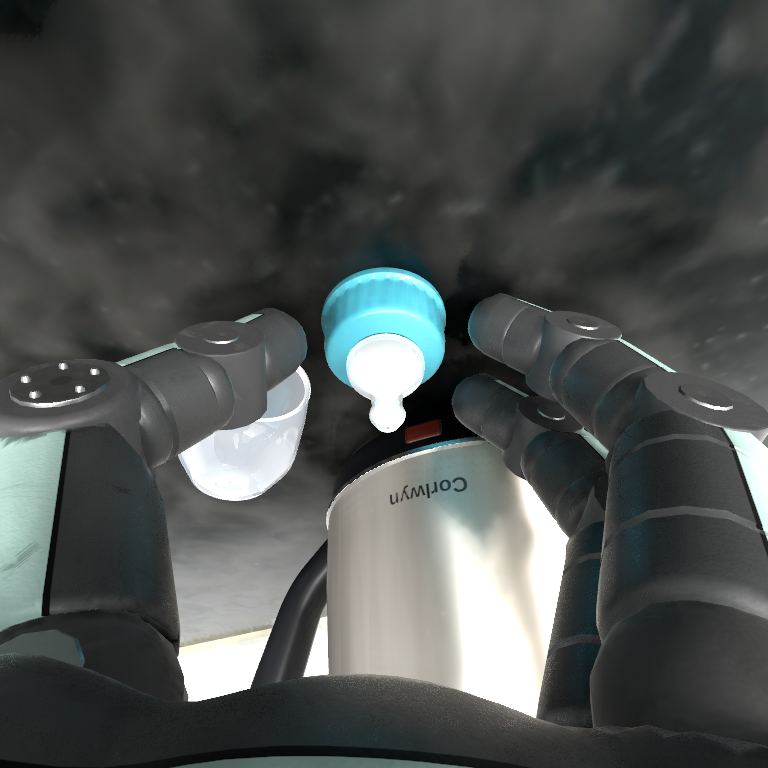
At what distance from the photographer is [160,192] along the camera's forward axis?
0.124 metres

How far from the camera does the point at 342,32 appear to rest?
3.87 inches

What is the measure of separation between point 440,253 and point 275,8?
7.4cm

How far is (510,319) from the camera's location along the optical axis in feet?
0.432

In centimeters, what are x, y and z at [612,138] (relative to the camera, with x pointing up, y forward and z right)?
(6.6, 11.7, 6.2)

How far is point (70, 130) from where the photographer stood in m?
0.112

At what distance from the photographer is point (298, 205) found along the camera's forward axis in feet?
0.420

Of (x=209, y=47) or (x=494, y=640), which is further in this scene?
(x=494, y=640)

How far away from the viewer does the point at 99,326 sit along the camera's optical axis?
0.160m

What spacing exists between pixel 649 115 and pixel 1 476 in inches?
6.33

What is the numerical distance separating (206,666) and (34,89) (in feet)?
1.949

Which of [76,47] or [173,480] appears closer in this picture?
[76,47]

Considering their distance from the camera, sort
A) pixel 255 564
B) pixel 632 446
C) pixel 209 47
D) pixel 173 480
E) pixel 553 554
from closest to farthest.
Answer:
pixel 632 446 < pixel 209 47 < pixel 553 554 < pixel 173 480 < pixel 255 564

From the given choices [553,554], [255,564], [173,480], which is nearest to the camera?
[553,554]

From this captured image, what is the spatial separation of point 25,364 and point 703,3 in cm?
24.2

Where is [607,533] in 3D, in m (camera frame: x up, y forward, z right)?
(-0.023, 0.067, 0.035)

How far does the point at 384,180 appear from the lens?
0.404 ft

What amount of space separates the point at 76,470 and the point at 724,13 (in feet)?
0.532

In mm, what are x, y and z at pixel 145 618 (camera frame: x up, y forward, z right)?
(-33, 61, -34)

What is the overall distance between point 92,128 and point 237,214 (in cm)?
3.9

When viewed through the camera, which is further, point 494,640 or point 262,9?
point 494,640

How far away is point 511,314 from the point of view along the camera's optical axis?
132 mm

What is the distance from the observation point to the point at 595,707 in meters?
0.047
